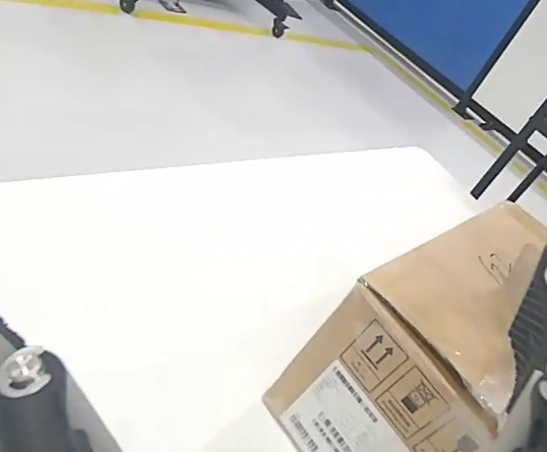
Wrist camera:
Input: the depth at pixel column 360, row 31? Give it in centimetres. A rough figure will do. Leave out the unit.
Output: 371
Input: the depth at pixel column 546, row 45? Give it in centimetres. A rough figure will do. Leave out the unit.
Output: 284
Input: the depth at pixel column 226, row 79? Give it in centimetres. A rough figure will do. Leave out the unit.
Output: 227
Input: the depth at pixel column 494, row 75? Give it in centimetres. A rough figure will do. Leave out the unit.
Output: 310
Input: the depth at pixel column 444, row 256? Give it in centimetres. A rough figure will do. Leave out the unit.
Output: 38
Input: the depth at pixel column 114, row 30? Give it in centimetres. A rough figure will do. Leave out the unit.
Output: 220
